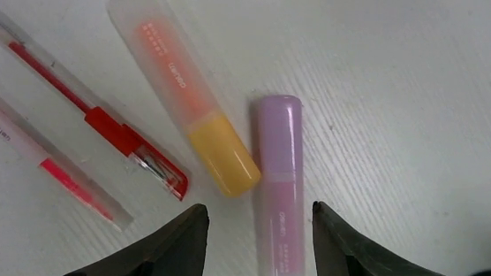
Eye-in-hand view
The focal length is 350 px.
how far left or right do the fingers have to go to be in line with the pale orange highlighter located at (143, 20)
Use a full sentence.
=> The lateral shift required before the jaws line up with the pale orange highlighter located at (143, 20) is 6 centimeters to the left.
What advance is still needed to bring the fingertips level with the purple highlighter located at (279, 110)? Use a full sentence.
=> Along where the gripper points, the separation between its tips and the purple highlighter located at (279, 110) is 6 centimeters.
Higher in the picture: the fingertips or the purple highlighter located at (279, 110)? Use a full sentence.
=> In the picture, the purple highlighter located at (279, 110) appears higher than the fingertips.
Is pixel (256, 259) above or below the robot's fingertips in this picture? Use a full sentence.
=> In the picture, pixel (256, 259) is below the robot's fingertips.
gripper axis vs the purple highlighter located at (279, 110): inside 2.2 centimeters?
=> yes
